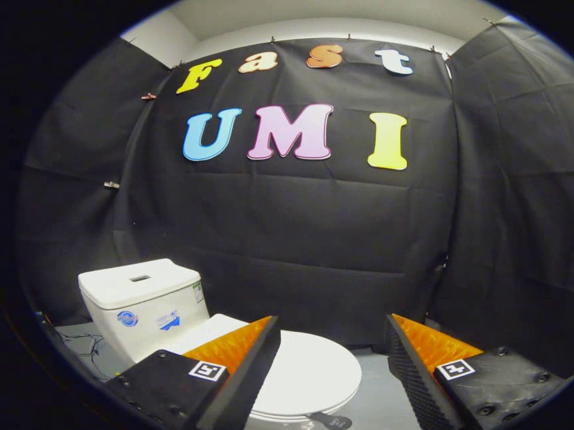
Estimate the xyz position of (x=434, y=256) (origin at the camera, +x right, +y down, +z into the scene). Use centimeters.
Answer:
(65.3, 21.4, 78.8)

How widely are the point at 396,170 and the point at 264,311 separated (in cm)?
100.5

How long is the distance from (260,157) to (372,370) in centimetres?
142.9

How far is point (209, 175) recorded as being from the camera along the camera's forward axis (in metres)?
1.061

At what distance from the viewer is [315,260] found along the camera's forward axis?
92.3 cm

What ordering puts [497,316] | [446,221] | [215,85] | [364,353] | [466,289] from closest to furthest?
[497,316] → [466,289] → [446,221] → [364,353] → [215,85]

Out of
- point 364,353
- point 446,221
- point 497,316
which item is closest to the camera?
point 497,316

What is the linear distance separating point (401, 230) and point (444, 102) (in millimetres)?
812

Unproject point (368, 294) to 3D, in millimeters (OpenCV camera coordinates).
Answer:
(356, 420, 865)

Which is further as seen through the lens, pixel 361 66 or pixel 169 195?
pixel 169 195

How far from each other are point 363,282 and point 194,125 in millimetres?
1338

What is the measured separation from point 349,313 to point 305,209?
1.961 feet

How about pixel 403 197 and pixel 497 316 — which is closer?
pixel 497 316

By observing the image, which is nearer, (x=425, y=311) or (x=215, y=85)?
(x=425, y=311)

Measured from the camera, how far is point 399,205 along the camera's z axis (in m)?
0.821

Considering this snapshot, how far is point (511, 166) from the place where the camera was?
40.0 centimetres

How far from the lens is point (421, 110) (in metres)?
0.774

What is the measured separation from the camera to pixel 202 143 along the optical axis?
3.551ft

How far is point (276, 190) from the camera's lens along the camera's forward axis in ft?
3.188

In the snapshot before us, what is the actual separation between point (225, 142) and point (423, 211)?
1.037 m

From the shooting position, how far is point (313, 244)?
92.4 centimetres

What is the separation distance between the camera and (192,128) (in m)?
1.104

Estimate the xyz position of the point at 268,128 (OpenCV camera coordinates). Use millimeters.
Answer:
(-109, -485, 983)
